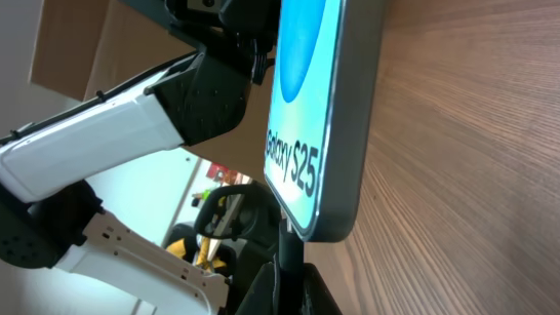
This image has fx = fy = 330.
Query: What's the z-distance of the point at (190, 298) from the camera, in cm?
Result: Roughly 40.0 cm.
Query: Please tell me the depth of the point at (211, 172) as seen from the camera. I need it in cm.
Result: The camera is 244.5 cm from the point at (211, 172).
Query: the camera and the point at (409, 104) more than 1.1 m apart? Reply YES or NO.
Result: NO
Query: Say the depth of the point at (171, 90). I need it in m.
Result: Looks like 0.249 m.
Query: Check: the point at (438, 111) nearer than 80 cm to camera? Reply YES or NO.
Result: YES
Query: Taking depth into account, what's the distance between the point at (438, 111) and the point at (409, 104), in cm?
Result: 7.9 cm or so.
